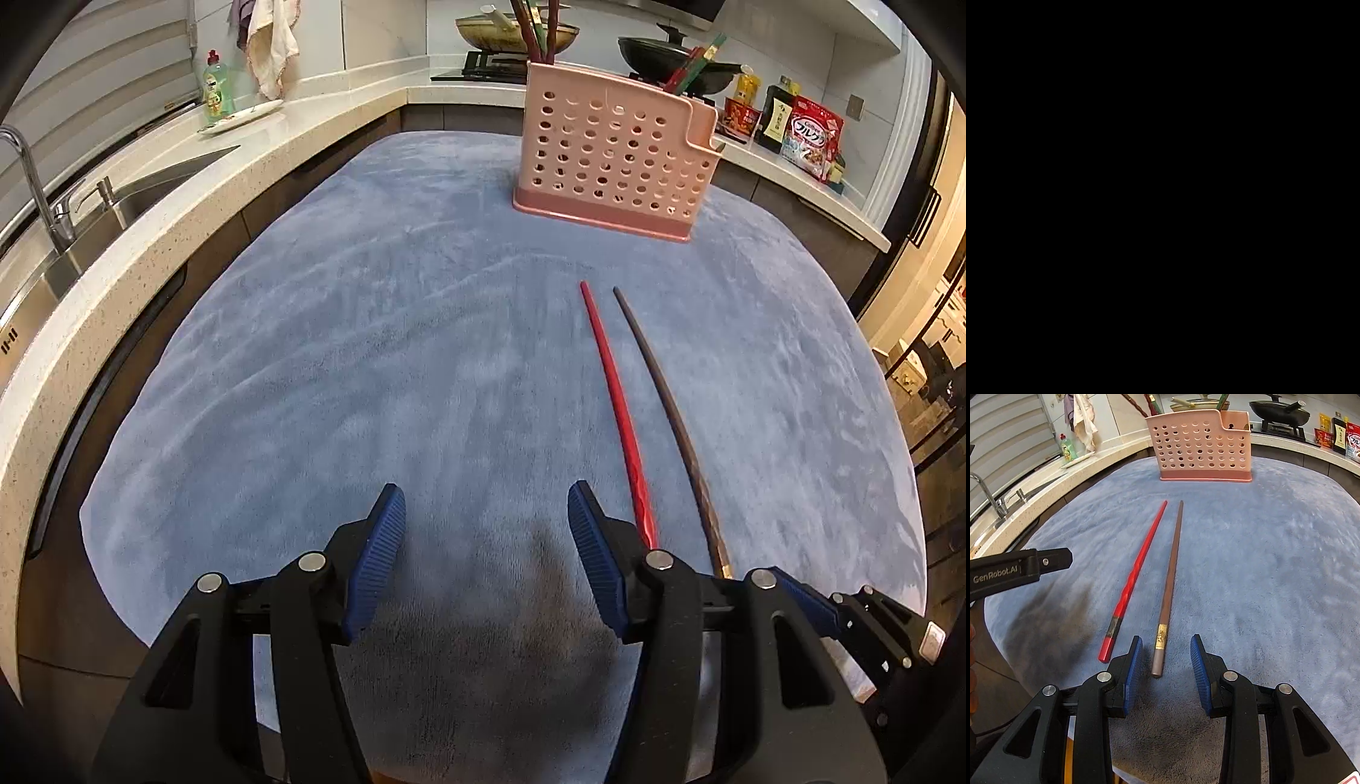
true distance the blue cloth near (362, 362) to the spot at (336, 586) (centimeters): 14.9
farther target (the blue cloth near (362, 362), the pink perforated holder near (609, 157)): pink perforated holder
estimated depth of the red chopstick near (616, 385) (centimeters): 20.0
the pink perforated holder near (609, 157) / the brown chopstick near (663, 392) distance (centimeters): 20.7
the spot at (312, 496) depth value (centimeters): 15.6
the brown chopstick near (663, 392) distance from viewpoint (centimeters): 20.2
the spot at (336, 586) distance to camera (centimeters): 6.9
